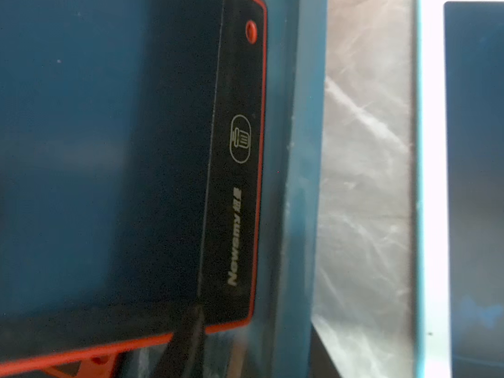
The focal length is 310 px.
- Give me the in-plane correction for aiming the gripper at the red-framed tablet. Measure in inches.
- left: 2.8 inches / up: 2.5 inches
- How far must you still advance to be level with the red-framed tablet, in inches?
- around 1.6 inches
